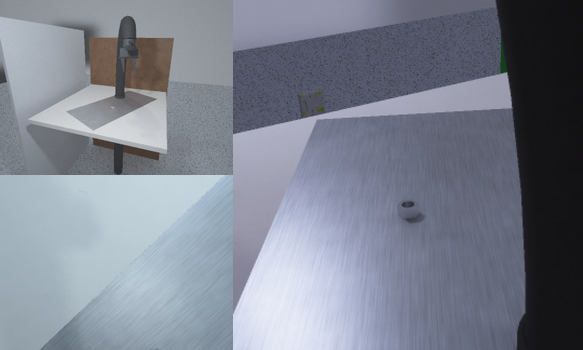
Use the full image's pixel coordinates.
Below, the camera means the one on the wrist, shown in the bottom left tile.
range to the spot at (38,190): 15.7 in
distance the spot at (38,190) to the spot at (146,342): 11.4 in
depth at the spot at (226,262): 16.8 in
the spot at (67,285) camera distance: 16.4 in
the spot at (146,342) range from camera: 17.0 in
